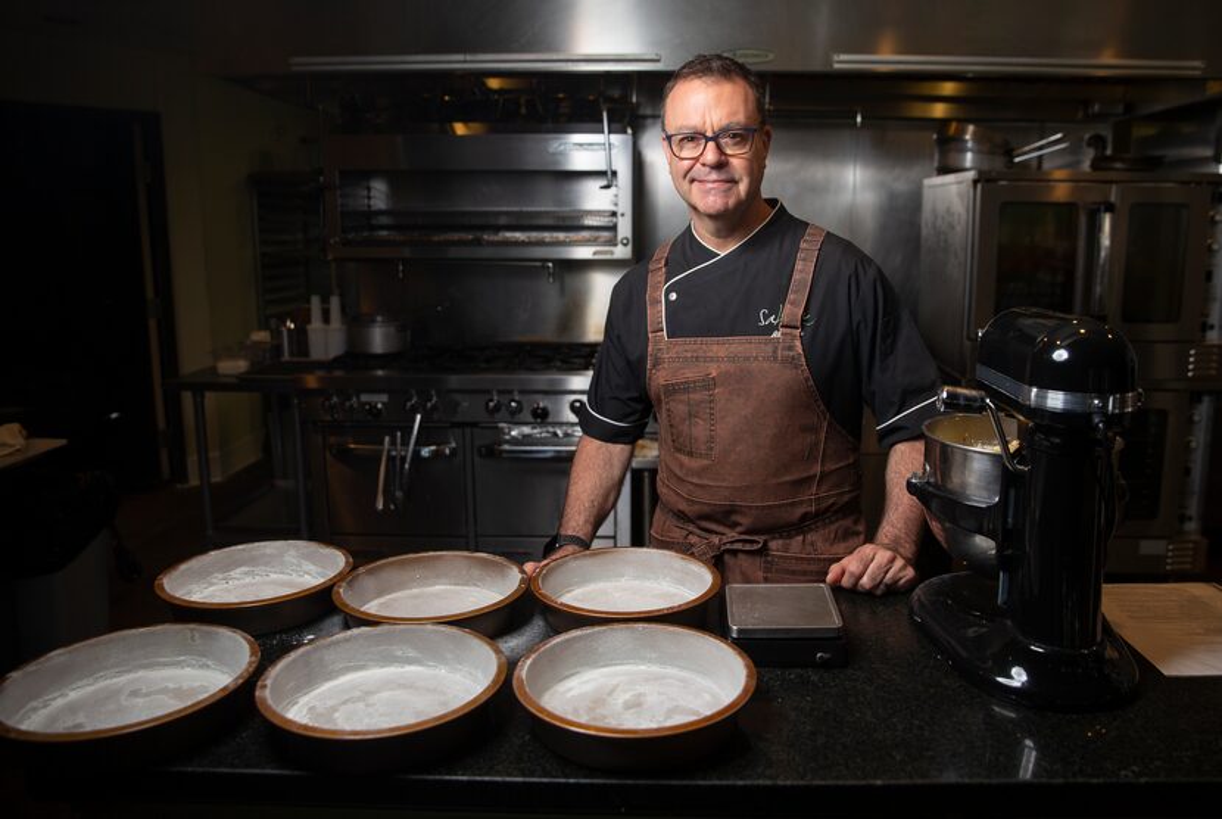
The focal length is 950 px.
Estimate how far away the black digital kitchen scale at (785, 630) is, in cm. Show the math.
Endpoints: (726, 624), (844, 624)
Actual size ≈ 17.5 cm
Apparent size = 844 - 726 = 118 px
Distance from the camera = focal length · actual size / apparent size = 950 · 17.5 / 118 = 140.9 cm
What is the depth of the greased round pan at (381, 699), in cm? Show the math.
Endpoints: (254, 704), (509, 674)
Actual size ≈ 34.2 cm
Apparent size = √((509 - 254)² + (704 - 674)²) = 257 px
Distance from the camera = focal length · actual size / apparent size = 950 · 34.2 / 257 = 126.4 cm
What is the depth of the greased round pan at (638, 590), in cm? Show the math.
Endpoints: (530, 590), (721, 590)
Actual size ≈ 31.8 cm
Apparent size = 721 - 530 = 191 px
Distance from the camera = focal length · actual size / apparent size = 950 · 31.8 / 191 = 158.2 cm
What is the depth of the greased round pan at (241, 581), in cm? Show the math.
Endpoints: (155, 580), (340, 580)
Actual size ≈ 31.3 cm
Apparent size = 340 - 155 = 185 px
Distance from the camera = focal length · actual size / apparent size = 950 · 31.3 / 185 = 160.7 cm
